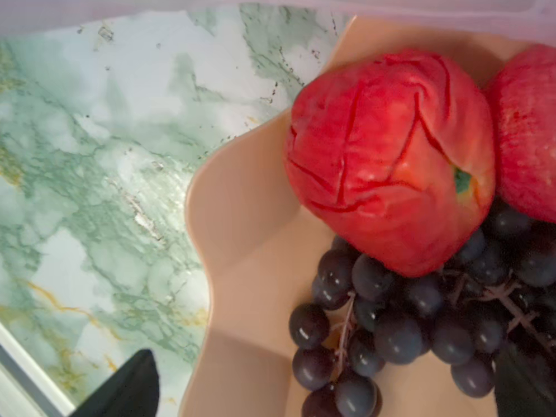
Question: If the robot moves its gripper to the left, does the gripper head toward the creased red fruit @ x=389, y=162? Reply YES or NO.
Answer: NO

Question: Along the gripper's pointing axis, does a displacement of 40 mm leave the fingertips short of the plane level with the creased red fruit @ x=389, y=162? Reply YES or NO.
Answer: NO

